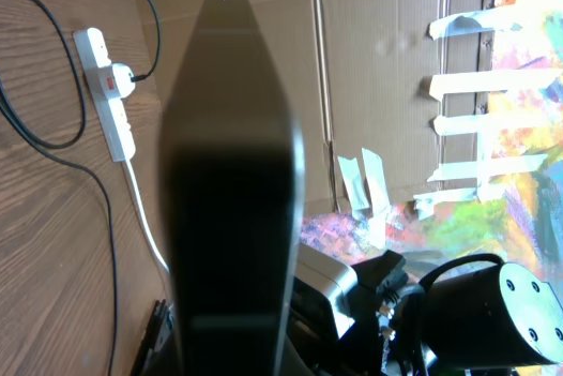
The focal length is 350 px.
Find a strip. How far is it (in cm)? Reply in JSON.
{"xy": [501, 166], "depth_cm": 100.0}
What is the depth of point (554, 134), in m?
0.967
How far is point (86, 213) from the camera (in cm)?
46.7
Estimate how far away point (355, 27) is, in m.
0.863
